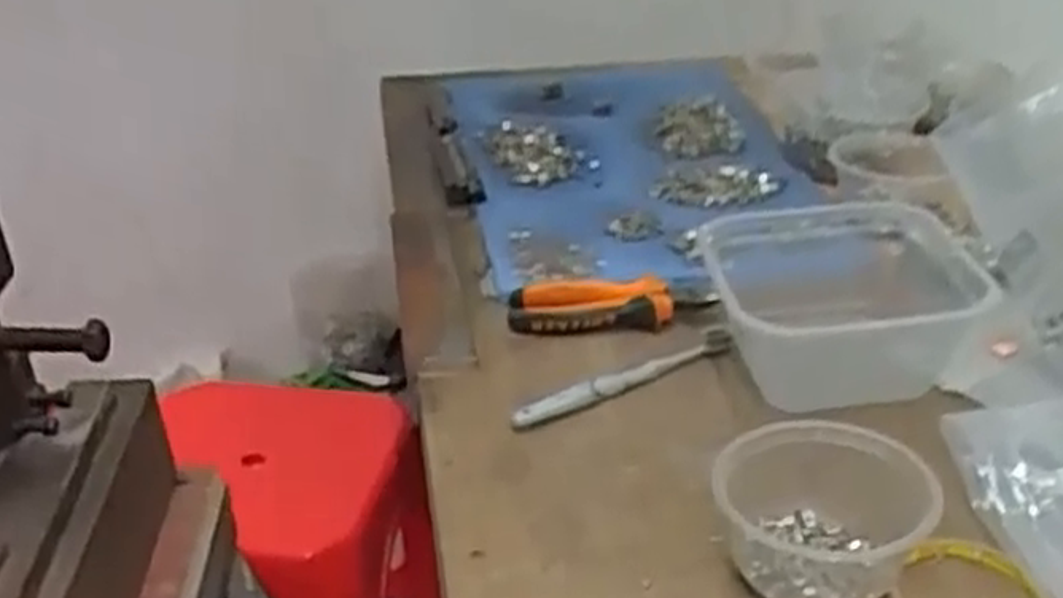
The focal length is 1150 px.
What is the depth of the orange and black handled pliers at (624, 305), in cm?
84.7
